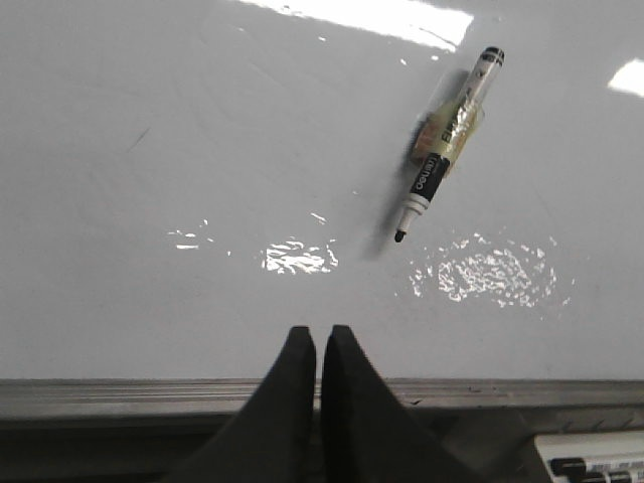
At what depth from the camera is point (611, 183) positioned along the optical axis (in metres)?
0.36

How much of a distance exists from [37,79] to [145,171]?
6.5cm

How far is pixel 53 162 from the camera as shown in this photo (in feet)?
0.81

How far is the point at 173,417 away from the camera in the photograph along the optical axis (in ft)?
0.90

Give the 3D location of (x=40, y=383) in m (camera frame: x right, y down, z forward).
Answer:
(-0.142, 0.082, 0.253)

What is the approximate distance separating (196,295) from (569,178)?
0.26 m

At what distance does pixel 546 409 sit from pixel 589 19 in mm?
272

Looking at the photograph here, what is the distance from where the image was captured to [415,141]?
1.021 ft

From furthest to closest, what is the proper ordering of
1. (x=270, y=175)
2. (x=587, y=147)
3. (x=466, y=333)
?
(x=587, y=147) → (x=466, y=333) → (x=270, y=175)

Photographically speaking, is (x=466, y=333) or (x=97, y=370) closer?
(x=97, y=370)

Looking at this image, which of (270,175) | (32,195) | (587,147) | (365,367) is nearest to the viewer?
(365,367)

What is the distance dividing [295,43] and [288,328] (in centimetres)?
16.5

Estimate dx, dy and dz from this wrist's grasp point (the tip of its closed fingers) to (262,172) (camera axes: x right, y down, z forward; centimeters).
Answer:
(-3.4, -6.1, 16.4)

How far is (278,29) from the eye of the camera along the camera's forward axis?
0.925 feet

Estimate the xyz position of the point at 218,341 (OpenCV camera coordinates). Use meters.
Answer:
(-0.058, 0.067, 0.278)

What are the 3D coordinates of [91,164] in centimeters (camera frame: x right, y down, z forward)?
(-11.7, -2.9, 25.2)

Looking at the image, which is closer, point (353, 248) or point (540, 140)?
point (353, 248)

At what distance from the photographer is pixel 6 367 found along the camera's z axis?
24.8 centimetres

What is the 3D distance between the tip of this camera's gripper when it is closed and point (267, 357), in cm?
18.1

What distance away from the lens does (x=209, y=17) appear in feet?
0.89

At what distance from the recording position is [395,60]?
0.31 m

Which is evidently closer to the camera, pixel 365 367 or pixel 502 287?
pixel 365 367

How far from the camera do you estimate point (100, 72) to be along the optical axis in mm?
253

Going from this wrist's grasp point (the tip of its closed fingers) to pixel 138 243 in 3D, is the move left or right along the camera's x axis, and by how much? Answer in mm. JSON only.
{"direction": "left", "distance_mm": 96}

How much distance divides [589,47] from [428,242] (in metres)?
0.18

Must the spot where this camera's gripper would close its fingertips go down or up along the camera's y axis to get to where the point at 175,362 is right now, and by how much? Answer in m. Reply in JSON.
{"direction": "down", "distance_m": 0.044}

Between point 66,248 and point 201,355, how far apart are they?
0.09 meters
